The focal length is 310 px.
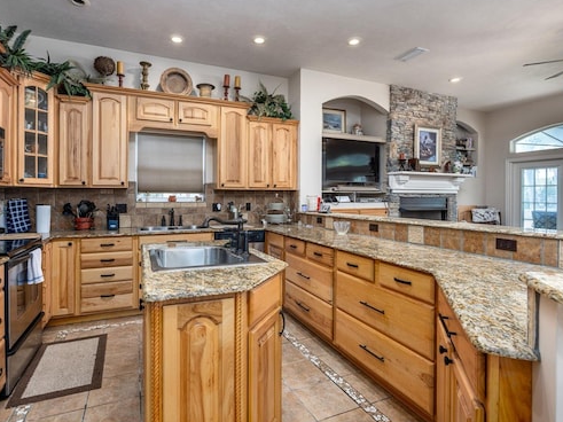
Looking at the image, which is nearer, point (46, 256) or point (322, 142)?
point (46, 256)

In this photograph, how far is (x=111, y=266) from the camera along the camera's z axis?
3161 millimetres

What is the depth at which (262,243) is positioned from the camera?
3.89 metres

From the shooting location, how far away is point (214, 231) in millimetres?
3547

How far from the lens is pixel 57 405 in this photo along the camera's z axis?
191cm

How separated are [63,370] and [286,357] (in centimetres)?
166

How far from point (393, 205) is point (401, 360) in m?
3.70

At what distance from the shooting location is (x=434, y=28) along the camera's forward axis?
3.31 m

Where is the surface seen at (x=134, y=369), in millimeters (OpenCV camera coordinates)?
(-1094, 1176, 2321)

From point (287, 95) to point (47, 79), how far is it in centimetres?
301

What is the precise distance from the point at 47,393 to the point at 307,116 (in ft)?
13.0

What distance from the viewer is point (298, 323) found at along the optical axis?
3243 mm

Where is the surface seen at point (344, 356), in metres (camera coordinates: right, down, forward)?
(0.49, 1.14, 2.56)

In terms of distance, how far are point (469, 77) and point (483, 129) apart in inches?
103

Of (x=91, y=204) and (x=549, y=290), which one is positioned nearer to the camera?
(x=549, y=290)

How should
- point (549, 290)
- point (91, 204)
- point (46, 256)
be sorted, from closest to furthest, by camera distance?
point (549, 290) → point (46, 256) → point (91, 204)

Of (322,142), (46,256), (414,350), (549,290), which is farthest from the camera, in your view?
(322,142)

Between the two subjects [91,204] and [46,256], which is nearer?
[46,256]

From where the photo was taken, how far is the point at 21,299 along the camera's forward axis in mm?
2136

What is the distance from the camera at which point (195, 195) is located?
414 centimetres

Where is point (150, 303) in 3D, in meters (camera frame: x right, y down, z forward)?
(-0.51, 0.36, 1.20)

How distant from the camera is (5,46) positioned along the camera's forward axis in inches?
96.4

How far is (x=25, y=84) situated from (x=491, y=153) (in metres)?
7.94
